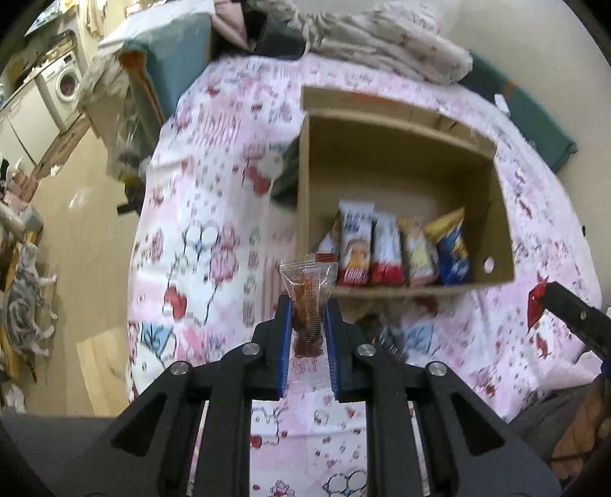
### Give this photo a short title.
Packing snacks on a Hello Kitty sheet

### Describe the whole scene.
A black gripper with blue-edged fingers holds a clear packet above a pink and white Hello Kitty sheet. An open cardboard box with several colorful packets inside sits on the sheet. A grey striped cat is at the left, a washing machine is in the background, and part of a second black gripper shows at the right.

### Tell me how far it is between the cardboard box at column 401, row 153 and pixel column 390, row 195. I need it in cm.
6.7

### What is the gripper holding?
A clear packet with brown contents

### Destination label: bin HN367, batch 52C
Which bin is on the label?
HN367

